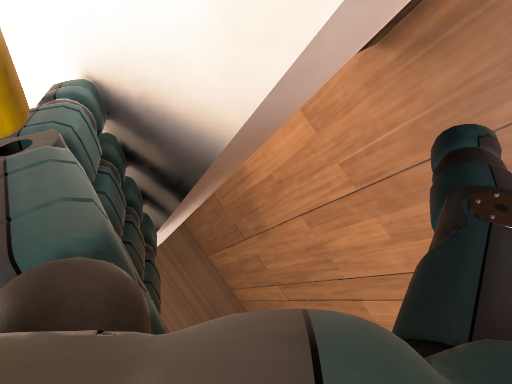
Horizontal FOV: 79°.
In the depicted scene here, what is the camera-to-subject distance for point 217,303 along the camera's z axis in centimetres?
282.9

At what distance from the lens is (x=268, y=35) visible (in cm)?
6.2

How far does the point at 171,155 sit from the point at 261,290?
7.931 ft

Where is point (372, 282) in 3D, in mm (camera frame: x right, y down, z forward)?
(532, 414, 1428)

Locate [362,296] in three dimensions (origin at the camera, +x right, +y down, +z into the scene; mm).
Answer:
(523, 513, 1535)

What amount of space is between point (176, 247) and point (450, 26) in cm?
255.4

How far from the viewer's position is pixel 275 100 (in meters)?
0.080

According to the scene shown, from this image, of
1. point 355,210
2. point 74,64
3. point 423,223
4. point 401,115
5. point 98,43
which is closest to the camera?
point 98,43

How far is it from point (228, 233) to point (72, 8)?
87.66 inches

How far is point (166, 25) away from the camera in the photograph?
8.4cm

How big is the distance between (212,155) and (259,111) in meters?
0.028

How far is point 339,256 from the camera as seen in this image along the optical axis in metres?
1.504

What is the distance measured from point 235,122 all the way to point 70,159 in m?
0.045

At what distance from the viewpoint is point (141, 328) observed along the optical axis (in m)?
0.054

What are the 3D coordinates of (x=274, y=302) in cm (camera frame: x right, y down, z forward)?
(13.9, 83.2, 235.2)

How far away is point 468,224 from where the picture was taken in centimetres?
10.1

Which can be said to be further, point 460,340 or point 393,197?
point 393,197

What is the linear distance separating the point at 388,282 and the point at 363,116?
74.8cm

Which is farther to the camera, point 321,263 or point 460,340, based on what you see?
point 321,263

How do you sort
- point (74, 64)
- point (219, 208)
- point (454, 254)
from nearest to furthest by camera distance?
point (454, 254)
point (74, 64)
point (219, 208)

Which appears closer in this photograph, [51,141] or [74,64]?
[51,141]

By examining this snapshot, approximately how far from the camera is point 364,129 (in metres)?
1.056

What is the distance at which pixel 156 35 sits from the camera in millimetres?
90
